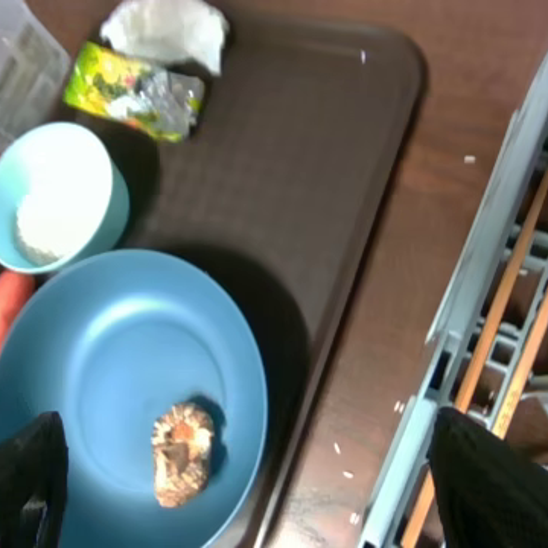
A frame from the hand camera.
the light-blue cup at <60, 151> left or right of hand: left
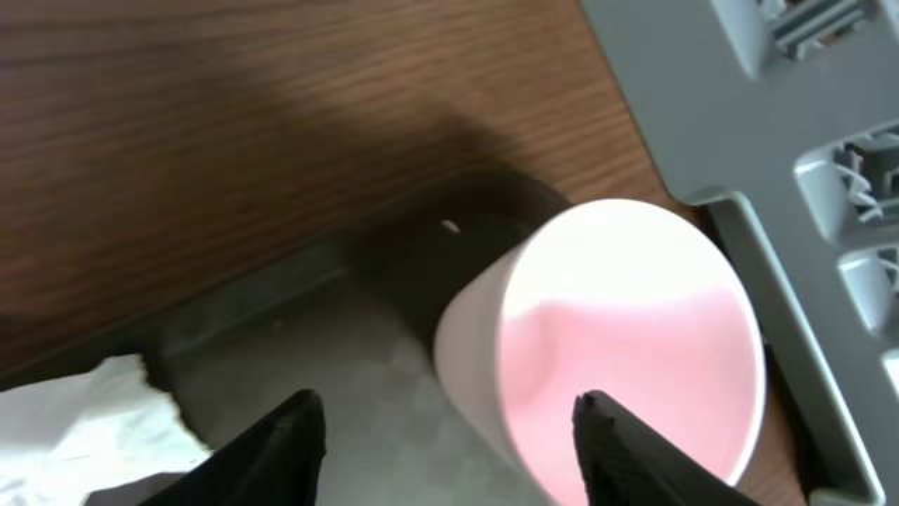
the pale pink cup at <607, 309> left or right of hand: right
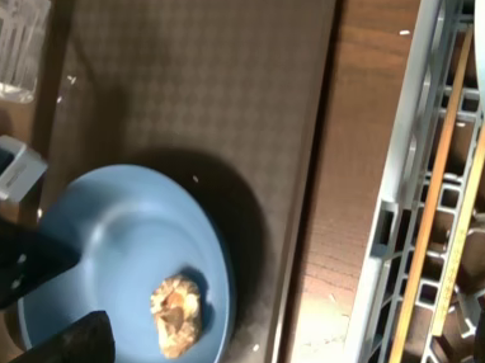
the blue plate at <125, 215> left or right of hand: left
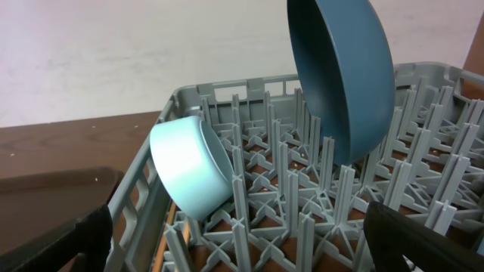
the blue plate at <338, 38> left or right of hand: right
